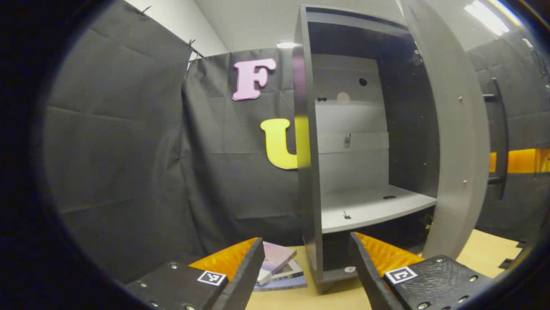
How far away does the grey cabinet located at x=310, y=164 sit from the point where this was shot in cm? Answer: 31.4
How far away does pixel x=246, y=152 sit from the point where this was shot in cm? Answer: 90.4
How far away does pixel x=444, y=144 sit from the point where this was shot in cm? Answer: 29.0
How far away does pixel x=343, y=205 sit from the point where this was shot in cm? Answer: 45.6
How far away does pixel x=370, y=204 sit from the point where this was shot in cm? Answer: 42.7
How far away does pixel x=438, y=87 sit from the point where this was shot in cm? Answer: 27.2
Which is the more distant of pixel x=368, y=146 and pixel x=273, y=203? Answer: pixel x=273, y=203
